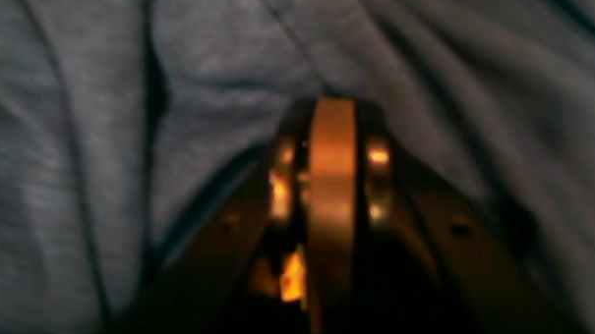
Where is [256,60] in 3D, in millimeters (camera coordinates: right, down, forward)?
(-8, -22, 116)

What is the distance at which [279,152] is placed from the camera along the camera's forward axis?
0.100 m

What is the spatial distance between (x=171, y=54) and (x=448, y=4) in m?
0.061

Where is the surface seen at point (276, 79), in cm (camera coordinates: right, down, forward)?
(-0.4, -1.9, 11.6)

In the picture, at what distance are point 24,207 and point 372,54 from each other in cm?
8.5

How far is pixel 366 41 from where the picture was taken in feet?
0.369

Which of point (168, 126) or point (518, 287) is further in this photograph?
point (168, 126)

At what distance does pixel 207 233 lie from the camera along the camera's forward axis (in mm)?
86

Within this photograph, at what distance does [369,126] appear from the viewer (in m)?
0.106

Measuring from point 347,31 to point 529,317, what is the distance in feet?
0.230

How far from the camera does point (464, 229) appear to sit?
8.2cm

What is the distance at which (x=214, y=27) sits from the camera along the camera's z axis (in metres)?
0.118

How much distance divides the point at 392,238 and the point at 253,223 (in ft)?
0.077

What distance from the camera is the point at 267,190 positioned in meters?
0.095

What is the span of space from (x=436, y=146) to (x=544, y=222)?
0.098ft

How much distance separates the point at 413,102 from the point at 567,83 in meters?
0.035

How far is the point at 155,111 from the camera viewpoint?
123 millimetres

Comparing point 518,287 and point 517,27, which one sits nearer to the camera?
point 518,287

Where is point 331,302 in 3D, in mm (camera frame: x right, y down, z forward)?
(7, 25, 98)

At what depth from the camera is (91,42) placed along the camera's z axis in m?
0.121
